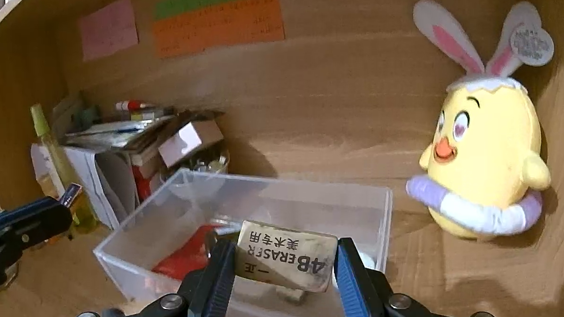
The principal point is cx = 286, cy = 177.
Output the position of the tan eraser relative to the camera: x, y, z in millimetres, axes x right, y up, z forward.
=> (1, -32, 112)
